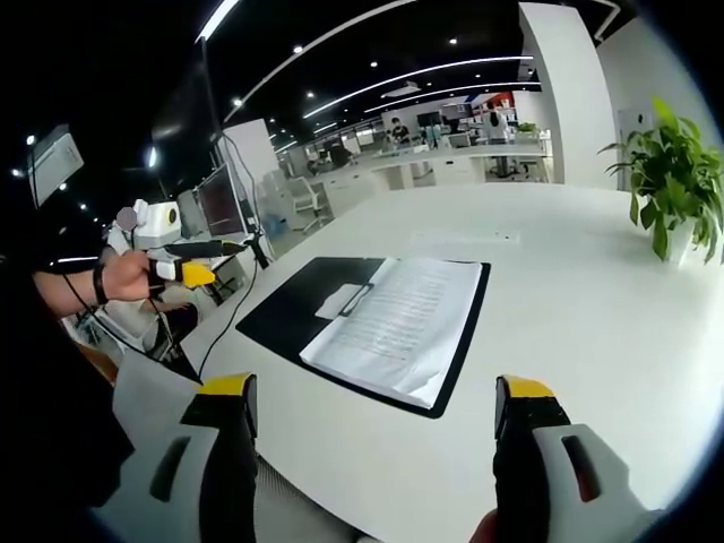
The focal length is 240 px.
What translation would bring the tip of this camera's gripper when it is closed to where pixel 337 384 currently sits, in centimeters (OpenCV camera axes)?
(-4.9, 8.4, 17.3)

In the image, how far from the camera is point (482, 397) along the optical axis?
0.222 m

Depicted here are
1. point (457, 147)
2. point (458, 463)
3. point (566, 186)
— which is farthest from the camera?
point (457, 147)

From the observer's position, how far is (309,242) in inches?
33.65

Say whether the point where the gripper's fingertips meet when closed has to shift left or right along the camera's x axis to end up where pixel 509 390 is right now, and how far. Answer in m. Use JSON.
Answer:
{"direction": "right", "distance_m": 0.054}

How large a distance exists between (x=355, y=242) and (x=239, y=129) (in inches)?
188.24

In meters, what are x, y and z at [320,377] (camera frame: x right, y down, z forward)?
(-0.072, 0.144, 0.315)

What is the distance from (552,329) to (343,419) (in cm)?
30.2

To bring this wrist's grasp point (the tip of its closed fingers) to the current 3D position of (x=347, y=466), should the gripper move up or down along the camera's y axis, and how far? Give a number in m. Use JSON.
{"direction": "down", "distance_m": 0.140}

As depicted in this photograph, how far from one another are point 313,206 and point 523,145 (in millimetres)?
3074

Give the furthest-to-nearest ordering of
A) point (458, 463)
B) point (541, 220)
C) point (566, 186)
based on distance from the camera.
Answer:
point (566, 186) → point (541, 220) → point (458, 463)

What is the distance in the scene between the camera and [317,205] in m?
3.286

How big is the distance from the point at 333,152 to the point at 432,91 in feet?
9.790

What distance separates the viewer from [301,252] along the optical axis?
30.93 inches

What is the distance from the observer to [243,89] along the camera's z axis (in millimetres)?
2575

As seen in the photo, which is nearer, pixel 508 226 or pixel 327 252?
pixel 508 226

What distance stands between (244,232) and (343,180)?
2.419 metres

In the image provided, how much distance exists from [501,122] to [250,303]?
485.6cm

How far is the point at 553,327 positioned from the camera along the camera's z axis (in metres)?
0.259

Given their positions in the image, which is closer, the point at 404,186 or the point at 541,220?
the point at 541,220

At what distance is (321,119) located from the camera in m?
4.527

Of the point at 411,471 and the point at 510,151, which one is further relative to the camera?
the point at 510,151

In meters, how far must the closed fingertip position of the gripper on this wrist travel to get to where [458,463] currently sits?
0.151

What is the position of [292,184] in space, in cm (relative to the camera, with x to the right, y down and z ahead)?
(-120.7, -140.7, 333.8)

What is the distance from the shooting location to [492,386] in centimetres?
22.9

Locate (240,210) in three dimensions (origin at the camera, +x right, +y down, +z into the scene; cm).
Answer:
(-38.6, -19.4, 61.2)

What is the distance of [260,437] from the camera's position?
24.0 cm
